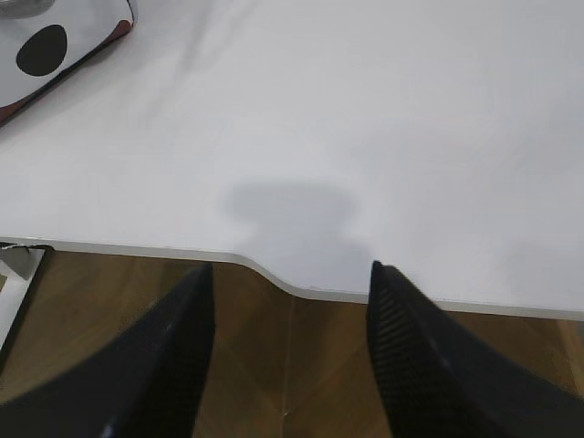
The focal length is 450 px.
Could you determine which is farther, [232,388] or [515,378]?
[232,388]

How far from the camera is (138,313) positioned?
3.959ft

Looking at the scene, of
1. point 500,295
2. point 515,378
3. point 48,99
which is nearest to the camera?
point 515,378

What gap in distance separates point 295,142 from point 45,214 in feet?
0.70

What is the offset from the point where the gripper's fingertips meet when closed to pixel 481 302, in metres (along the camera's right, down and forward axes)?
(0.136, 0.046, 0.203)

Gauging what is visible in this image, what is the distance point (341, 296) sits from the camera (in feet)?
1.08

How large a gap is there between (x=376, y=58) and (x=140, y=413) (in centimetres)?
45.1

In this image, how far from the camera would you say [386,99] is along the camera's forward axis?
0.43 metres

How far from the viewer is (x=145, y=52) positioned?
1.534 ft

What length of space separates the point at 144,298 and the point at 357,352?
59.1 centimetres

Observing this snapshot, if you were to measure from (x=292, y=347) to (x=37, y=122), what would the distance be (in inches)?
36.15

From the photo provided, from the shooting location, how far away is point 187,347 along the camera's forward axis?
0.10 m

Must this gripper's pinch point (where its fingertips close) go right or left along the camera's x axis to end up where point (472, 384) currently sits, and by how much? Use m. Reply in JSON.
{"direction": "right", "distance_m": 0.028}

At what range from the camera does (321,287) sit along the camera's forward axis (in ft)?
1.08

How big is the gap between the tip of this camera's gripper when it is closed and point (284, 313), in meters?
1.14

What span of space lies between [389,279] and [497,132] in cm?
35.5

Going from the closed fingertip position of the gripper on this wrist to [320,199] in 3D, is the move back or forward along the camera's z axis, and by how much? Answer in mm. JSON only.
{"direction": "forward", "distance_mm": 249}

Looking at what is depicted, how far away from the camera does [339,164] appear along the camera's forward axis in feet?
1.28

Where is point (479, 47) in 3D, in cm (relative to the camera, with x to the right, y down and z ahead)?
(19.5, -16.3, 47.5)

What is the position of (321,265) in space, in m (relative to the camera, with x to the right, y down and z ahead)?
(0.021, 0.048, 0.337)

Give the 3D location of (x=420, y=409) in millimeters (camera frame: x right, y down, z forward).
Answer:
(23, 38, 82)

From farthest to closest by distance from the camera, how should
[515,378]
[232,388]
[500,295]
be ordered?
[232,388], [500,295], [515,378]

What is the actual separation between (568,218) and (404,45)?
0.24 metres

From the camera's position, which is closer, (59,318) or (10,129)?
(10,129)

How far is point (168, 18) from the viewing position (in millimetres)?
499

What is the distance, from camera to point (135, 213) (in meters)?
0.36

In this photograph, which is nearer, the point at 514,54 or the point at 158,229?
the point at 158,229
